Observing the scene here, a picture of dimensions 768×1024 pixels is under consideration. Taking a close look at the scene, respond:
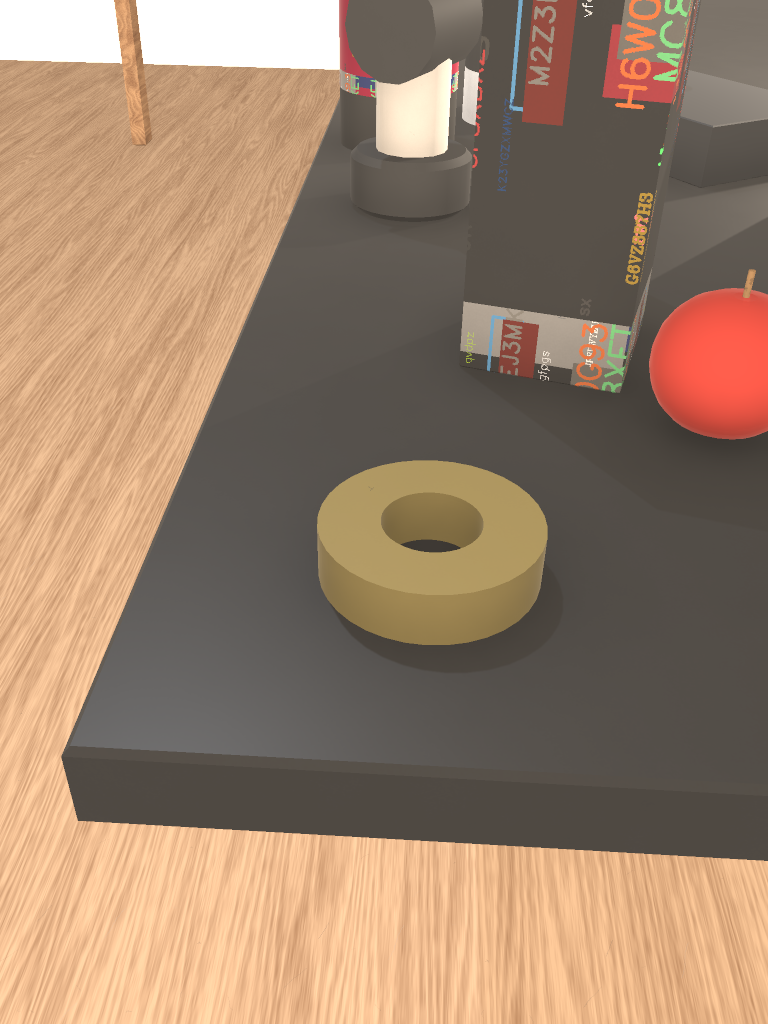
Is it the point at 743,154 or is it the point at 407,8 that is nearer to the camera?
the point at 407,8

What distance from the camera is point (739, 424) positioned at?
0.36 m

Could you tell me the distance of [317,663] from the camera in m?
0.27

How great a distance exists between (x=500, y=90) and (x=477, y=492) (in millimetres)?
159

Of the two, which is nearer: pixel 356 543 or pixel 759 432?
pixel 356 543

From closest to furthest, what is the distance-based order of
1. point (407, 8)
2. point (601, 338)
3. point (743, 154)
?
point (601, 338) → point (407, 8) → point (743, 154)

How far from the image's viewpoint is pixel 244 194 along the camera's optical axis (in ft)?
9.98

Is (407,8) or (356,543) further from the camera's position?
(407,8)

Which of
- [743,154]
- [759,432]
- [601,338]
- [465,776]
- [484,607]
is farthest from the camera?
[743,154]

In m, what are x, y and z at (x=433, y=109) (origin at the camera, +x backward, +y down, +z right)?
(-0.566, -0.237, 0.029)

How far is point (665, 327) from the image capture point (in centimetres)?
36.9

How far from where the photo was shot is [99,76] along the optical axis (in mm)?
4460

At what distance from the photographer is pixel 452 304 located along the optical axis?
0.49m

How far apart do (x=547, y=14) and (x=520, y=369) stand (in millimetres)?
138

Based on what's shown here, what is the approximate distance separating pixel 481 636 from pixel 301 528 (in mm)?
78

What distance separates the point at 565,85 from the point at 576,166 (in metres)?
0.03

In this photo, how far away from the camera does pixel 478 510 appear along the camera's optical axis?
0.30 meters

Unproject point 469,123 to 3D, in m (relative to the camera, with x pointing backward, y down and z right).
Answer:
(-0.795, -0.320, 0.070)

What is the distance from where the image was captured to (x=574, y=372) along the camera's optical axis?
412mm

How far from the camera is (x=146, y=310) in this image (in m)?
2.29

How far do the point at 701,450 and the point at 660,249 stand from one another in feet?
0.74

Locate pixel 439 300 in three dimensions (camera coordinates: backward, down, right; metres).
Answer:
(-0.490, -0.108, 0.028)

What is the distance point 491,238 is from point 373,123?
35.4 cm
